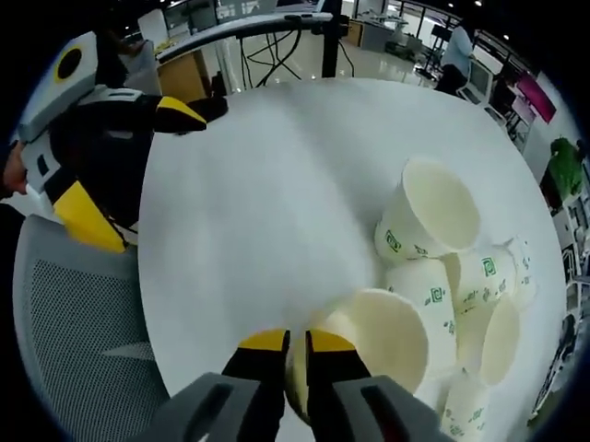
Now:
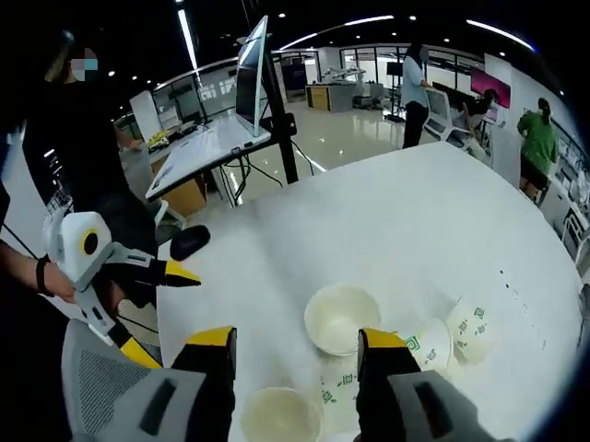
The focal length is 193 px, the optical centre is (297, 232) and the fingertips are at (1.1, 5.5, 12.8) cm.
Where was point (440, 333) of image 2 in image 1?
[509, 264]
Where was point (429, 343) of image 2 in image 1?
[502, 270]
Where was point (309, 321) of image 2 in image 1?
[408, 193]
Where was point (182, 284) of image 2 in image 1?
[184, 128]
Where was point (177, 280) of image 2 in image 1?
[175, 119]
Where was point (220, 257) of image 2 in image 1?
[241, 127]
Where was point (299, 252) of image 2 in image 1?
[345, 135]
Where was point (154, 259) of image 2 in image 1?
[145, 95]
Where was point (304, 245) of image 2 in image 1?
[351, 130]
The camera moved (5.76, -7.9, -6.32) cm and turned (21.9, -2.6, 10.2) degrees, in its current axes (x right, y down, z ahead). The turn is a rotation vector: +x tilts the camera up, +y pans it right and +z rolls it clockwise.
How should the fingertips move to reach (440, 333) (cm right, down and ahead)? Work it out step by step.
In image 1: (509, 264)
Lens distortion: too large to triangulate
Estimated depth ≈ 13.6 cm
Right of the camera ≈ 14.7 cm
Down from the camera ≈ 10.4 cm
Offset = (right, down, depth) − fingertips = (14.7, 10.4, 13.6) − (1.1, 5.5, 12.8) = (13.6, 4.9, 0.8) cm
Between the fingers? no
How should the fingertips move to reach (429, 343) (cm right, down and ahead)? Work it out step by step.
In image 1: (502, 270)
Lens distortion: too large to triangulate
Estimated depth ≈ 13.5 cm
Right of the camera ≈ 13.2 cm
Down from the camera ≈ 11.1 cm
Offset = (right, down, depth) − fingertips = (13.2, 11.1, 13.5) − (1.1, 5.5, 12.8) = (12.1, 5.6, 0.7) cm
Between the fingers? no
